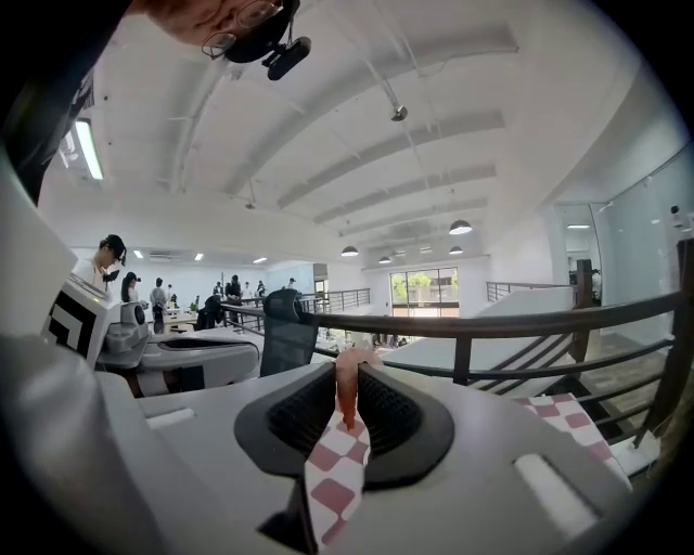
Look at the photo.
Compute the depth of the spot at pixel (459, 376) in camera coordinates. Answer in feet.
1.7 ft
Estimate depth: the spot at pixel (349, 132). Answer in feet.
7.1 ft
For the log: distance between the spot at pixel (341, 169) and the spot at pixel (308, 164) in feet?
2.2 ft
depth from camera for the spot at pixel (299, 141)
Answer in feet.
7.3 ft
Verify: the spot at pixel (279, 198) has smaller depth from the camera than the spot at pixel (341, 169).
no
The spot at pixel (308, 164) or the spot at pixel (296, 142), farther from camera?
the spot at pixel (308, 164)
